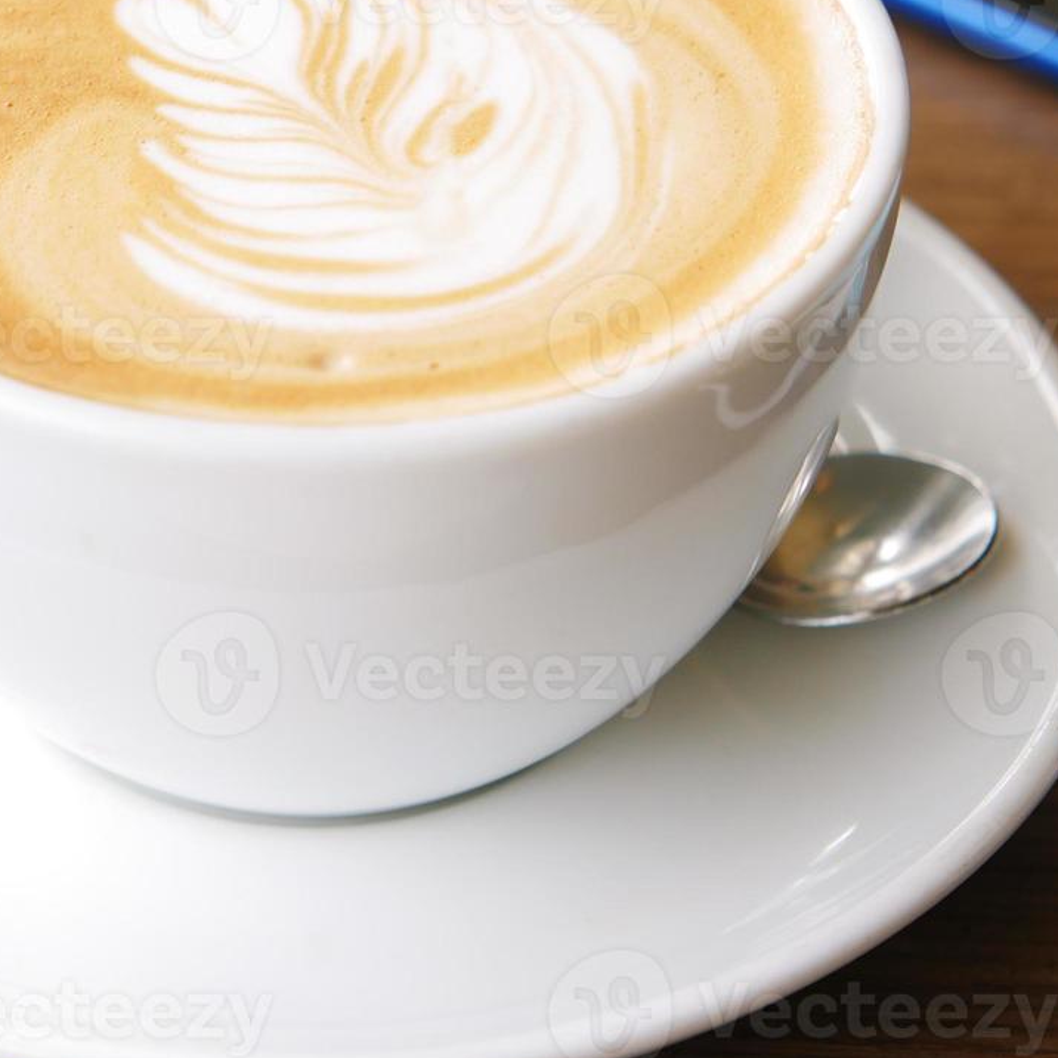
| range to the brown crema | 0.274 meters |
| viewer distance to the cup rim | 0.232 meters |
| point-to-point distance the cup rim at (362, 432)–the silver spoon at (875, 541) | 0.079 meters |
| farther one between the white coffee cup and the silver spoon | the silver spoon |
